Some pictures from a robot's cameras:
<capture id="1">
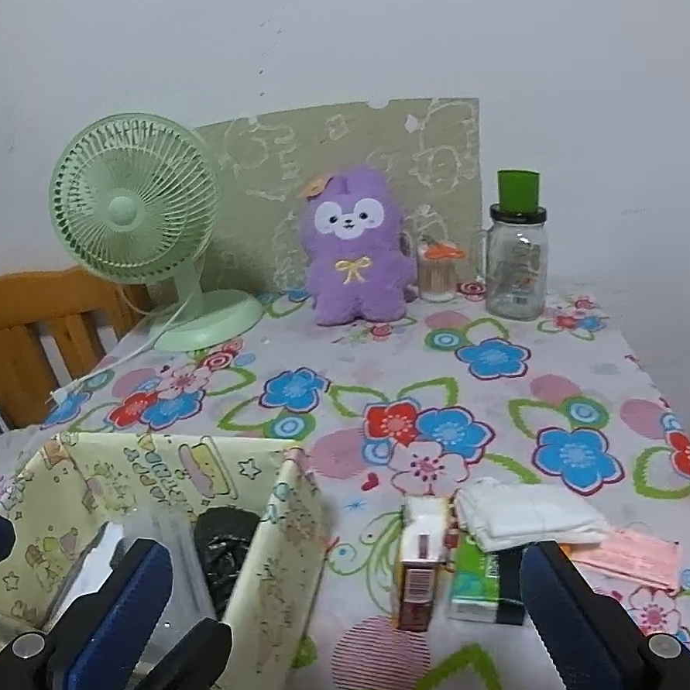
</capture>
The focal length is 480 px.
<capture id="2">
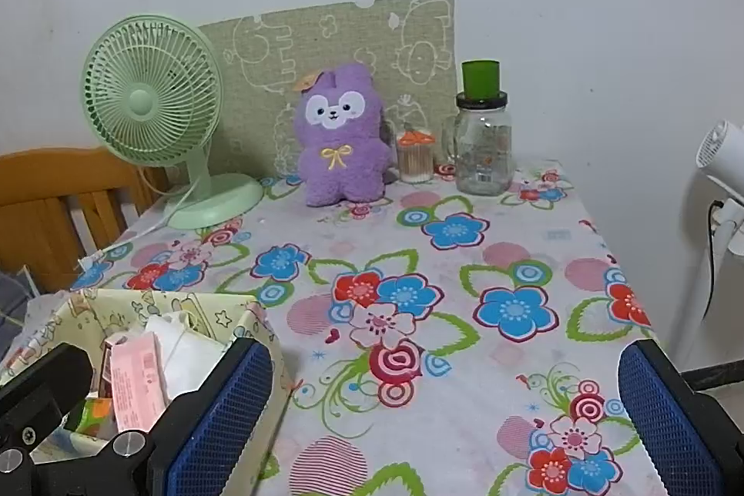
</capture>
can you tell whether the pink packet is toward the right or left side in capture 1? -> right
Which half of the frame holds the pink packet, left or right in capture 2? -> left
